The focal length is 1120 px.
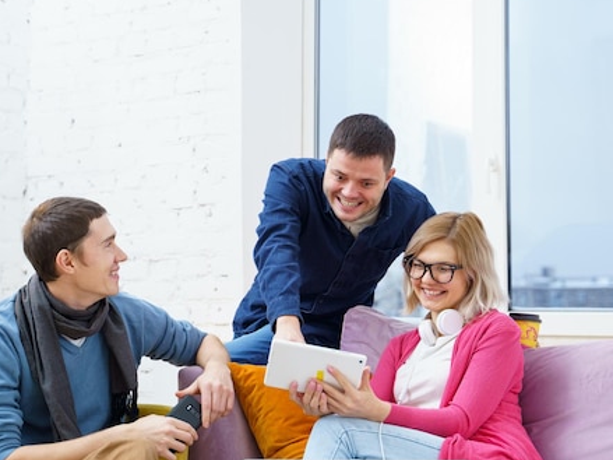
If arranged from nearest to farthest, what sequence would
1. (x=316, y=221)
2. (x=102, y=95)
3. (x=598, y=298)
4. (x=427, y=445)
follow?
(x=427, y=445) → (x=316, y=221) → (x=598, y=298) → (x=102, y=95)

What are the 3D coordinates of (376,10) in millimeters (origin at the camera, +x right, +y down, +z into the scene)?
(277, -869, 4429)

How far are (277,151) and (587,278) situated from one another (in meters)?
1.24

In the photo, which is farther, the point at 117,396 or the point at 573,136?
the point at 573,136

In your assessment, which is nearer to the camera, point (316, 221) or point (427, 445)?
point (427, 445)

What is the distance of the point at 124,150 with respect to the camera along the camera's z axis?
450 centimetres

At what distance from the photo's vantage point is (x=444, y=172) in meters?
4.26

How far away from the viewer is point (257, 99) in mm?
4241

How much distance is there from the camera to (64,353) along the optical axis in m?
2.59

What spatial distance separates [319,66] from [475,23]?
0.69m

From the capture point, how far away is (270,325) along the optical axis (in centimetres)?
295

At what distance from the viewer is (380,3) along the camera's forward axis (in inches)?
174

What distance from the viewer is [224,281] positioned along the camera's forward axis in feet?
14.0

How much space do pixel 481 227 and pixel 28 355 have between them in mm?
1112

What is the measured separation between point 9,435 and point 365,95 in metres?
2.44

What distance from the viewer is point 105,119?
179 inches

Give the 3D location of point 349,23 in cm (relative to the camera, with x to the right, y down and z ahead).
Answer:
(17, -83, 447)

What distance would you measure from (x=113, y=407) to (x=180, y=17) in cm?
214

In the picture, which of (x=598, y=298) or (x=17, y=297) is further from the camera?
(x=598, y=298)

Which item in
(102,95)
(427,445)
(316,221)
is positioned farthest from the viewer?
(102,95)

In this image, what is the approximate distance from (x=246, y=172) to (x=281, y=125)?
26cm

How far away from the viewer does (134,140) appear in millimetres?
4487

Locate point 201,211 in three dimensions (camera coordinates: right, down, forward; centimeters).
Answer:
(-40, -7, 431)
